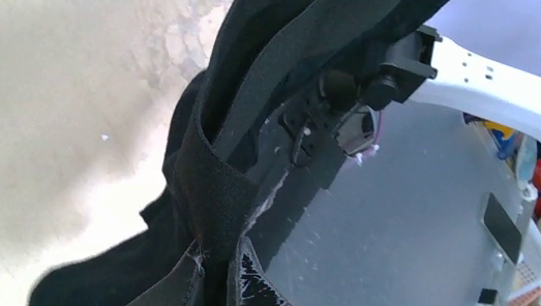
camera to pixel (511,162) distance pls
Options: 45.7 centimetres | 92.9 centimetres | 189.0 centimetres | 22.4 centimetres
92.9 centimetres
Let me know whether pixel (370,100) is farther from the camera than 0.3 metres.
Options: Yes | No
Yes
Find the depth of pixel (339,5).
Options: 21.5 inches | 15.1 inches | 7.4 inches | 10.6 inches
7.4 inches
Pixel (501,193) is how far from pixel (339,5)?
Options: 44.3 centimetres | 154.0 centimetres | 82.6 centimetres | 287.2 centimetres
82.6 centimetres
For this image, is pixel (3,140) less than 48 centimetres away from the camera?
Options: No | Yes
Yes
